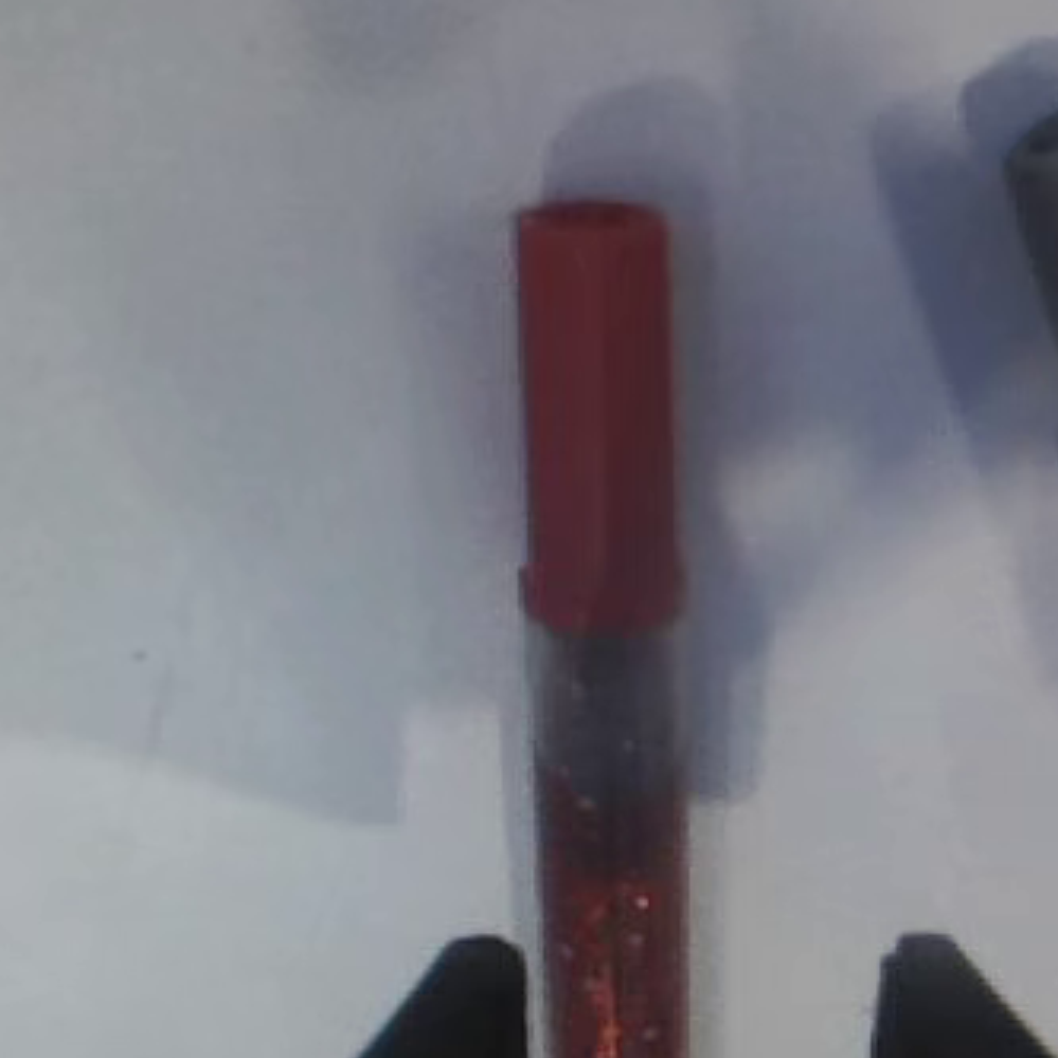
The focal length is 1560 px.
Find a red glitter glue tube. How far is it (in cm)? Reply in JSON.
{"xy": [605, 821], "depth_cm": 13.7}
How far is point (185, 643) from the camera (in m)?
0.138
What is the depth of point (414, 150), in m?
0.120
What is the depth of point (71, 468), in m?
0.130
